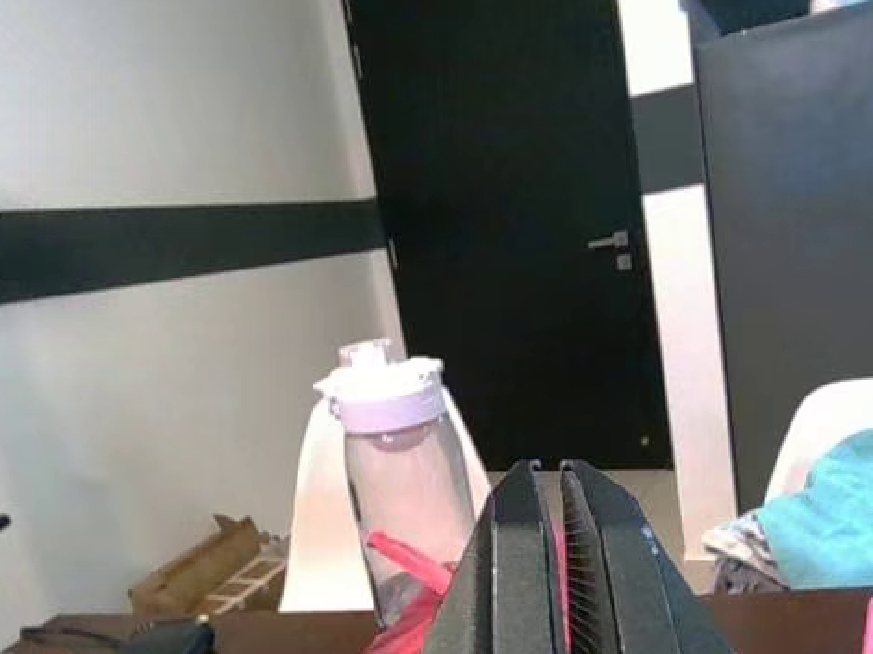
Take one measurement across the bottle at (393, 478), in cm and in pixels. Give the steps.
Physical size: about 7.1 cm
Opposite edges: (349, 490), (462, 460)
Apparent size = sqrt((462 - 349)^2 + (490 - 460)^2) = 117 px
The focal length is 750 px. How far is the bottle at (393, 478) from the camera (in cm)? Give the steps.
Depth = focal length * physical size / apparent size = 750 * 7.1 / 117 = 45.5 cm
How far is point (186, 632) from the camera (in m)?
0.614
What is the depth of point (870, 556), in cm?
73.8
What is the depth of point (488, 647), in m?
0.073
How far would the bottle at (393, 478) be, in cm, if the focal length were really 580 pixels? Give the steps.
Depth = focal length * physical size / apparent size = 580 * 7.1 / 117 = 35.2 cm
